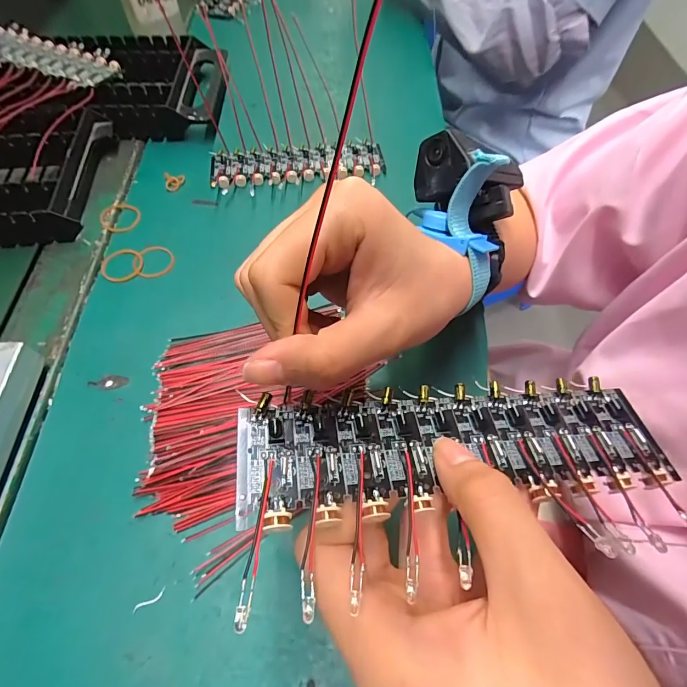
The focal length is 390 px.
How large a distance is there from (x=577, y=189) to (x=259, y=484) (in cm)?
27.1

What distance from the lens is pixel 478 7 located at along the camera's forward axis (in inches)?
18.10

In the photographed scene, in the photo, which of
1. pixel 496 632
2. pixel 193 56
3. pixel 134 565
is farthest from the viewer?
pixel 193 56

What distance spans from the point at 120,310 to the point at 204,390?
0.350 feet

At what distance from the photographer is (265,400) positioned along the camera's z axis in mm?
143

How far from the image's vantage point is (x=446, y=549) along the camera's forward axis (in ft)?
0.480

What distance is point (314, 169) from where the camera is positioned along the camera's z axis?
0.373 m

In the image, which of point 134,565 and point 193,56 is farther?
point 193,56

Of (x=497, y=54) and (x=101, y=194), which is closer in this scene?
(x=101, y=194)

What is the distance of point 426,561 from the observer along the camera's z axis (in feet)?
0.466

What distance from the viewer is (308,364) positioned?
0.130 m

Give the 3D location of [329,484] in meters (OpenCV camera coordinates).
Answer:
(-0.005, 0.047, 0.131)

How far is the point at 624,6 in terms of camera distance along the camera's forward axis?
50.2cm

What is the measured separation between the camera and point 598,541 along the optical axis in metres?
0.115

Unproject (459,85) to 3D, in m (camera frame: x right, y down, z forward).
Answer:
(0.191, -0.428, 0.653)

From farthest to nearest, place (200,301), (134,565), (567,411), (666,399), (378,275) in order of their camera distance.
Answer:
(200,301), (134,565), (666,399), (567,411), (378,275)

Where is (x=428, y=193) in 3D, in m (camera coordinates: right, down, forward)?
(0.043, -0.075, 0.198)

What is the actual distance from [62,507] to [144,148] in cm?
33.3

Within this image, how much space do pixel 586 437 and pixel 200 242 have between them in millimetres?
308

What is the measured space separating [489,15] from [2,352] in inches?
22.80

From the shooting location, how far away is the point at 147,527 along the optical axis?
0.226 m

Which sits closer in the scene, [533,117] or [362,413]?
[362,413]

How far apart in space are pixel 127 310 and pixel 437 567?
0.274 meters
